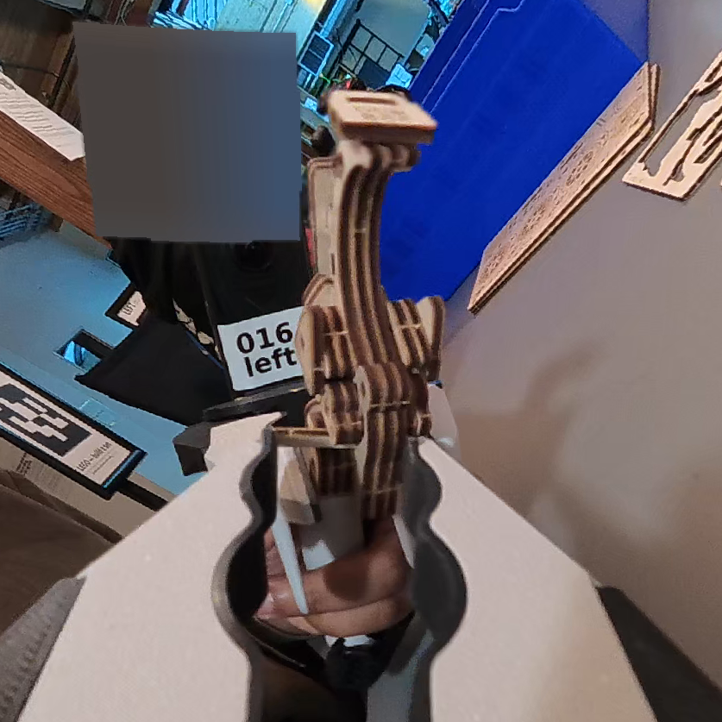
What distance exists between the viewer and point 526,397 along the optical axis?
356 millimetres

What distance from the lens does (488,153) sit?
0.55 metres

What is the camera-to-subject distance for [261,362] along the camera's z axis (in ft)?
1.00

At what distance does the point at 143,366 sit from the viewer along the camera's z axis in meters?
1.48

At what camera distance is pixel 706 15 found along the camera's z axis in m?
0.47

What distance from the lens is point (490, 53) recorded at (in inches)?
20.19

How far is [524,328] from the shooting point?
42.0 cm

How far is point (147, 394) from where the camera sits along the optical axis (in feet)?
4.57

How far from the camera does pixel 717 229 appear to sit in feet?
0.95
